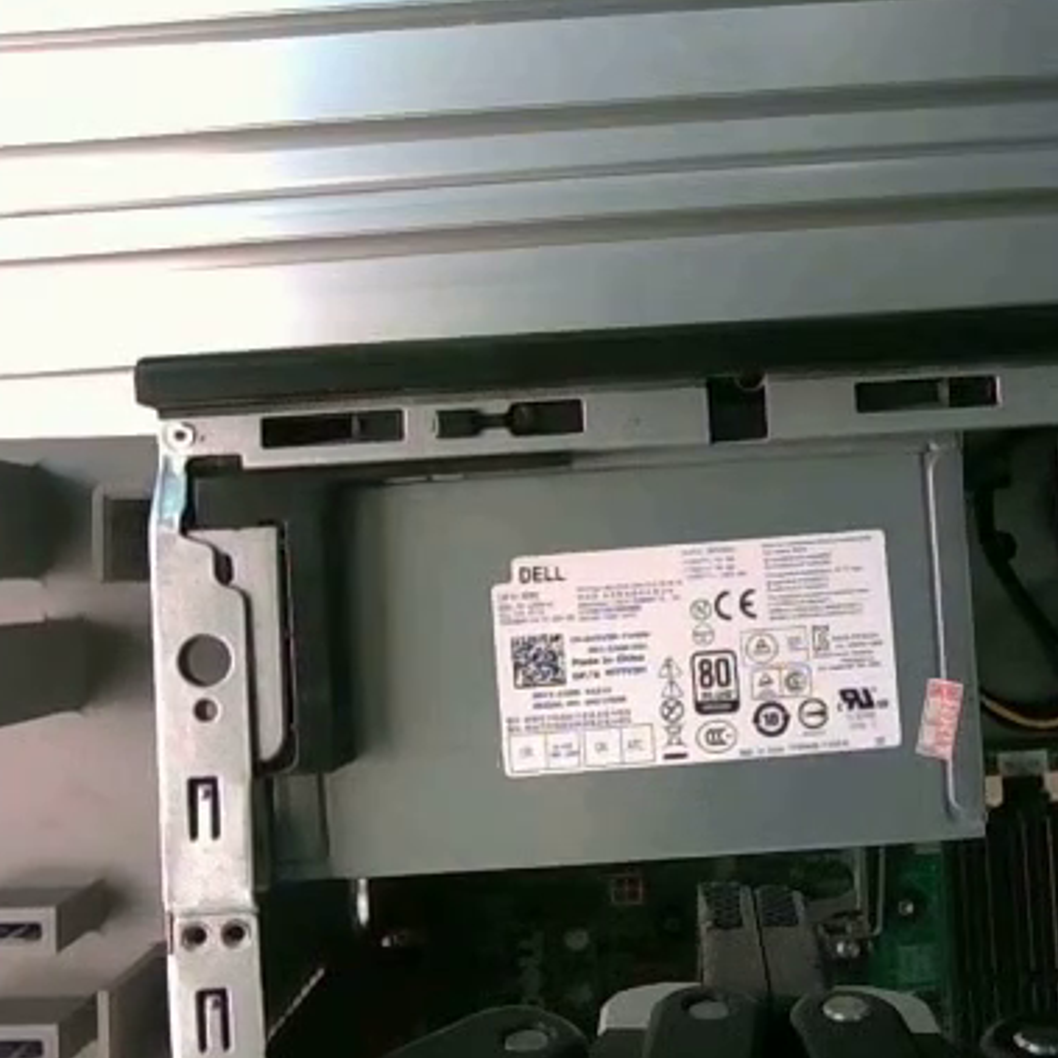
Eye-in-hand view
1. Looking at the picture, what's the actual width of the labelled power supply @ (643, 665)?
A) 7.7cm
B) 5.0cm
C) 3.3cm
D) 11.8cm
A
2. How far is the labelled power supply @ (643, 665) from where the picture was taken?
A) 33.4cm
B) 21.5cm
B
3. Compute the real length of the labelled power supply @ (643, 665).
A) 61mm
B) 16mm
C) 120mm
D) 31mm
C
